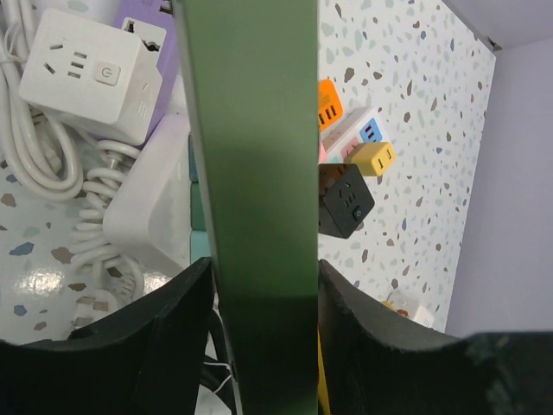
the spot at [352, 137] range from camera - 0.421 m.
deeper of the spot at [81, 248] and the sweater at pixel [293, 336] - No sweater in view.
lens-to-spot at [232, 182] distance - 0.095 m.
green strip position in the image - [251, 130]
